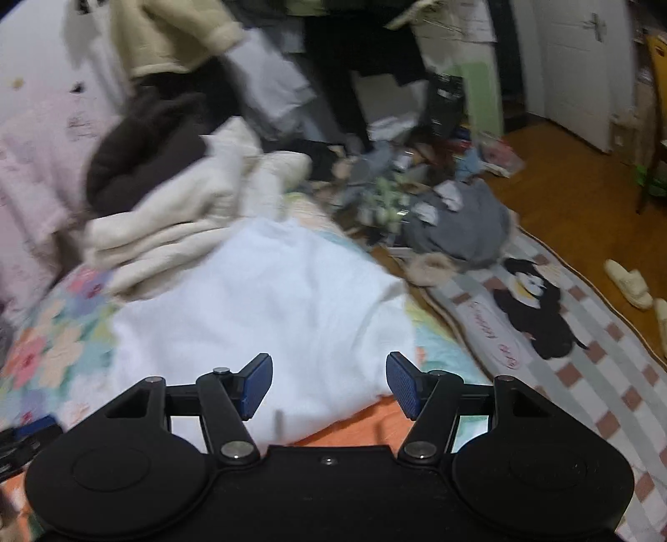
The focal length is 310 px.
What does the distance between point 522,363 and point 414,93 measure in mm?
1303

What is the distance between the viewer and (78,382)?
1.192 ft

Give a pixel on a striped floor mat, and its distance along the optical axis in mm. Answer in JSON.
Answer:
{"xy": [584, 359], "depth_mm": 673}

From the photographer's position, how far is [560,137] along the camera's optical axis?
1.635 m

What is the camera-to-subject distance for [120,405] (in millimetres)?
69

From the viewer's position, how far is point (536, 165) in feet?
4.746

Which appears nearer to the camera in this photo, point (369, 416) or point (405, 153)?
point (369, 416)

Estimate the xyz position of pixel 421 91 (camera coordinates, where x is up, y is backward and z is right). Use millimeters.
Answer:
(1020, -1304, 481)

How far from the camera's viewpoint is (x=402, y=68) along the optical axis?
1015 millimetres

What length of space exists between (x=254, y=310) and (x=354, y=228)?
3.553ft

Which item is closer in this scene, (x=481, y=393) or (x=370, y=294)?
(x=481, y=393)

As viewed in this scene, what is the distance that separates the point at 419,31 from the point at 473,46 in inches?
19.81

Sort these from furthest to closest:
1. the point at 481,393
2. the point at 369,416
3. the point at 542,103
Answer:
the point at 542,103 > the point at 369,416 > the point at 481,393

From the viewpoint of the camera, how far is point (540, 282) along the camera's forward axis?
2.989 ft

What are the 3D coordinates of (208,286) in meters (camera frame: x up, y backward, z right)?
(0.005, -0.312, -0.124)

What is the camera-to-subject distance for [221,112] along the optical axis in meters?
0.894

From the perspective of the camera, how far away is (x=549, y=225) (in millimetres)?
1096

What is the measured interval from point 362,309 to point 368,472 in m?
0.191
